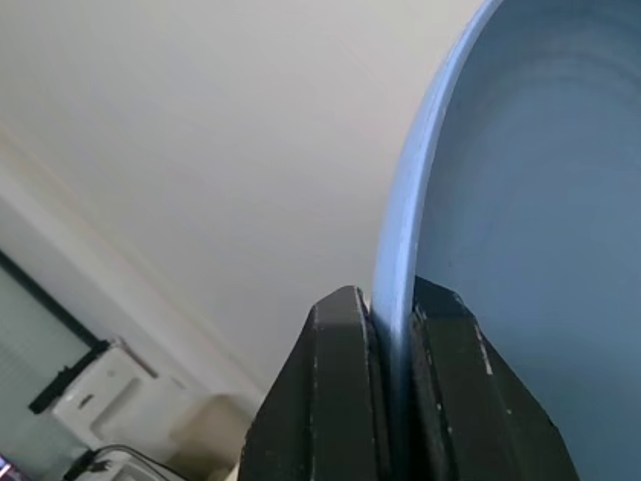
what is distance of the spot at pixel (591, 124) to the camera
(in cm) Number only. 15.4
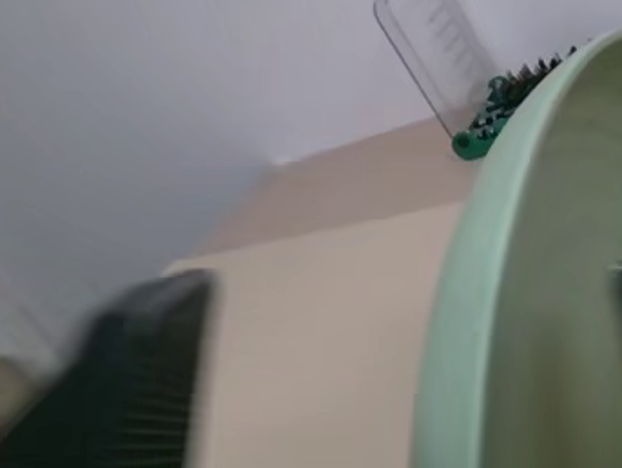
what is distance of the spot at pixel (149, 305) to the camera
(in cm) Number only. 8.7
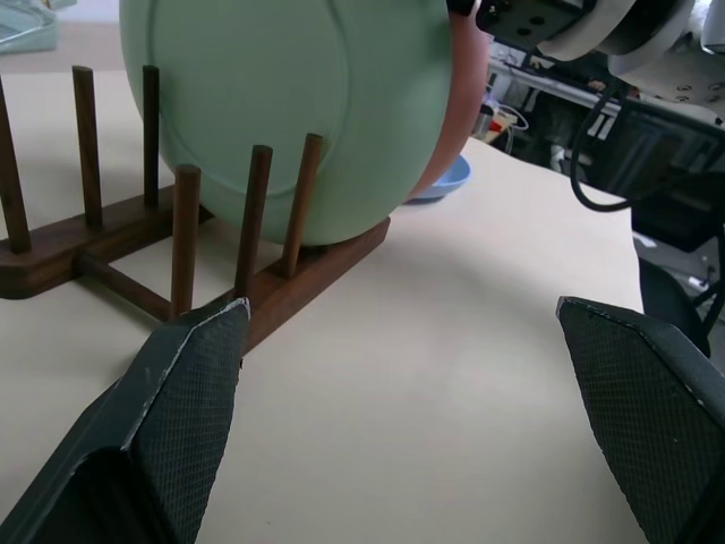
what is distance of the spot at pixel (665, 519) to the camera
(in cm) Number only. 6.5
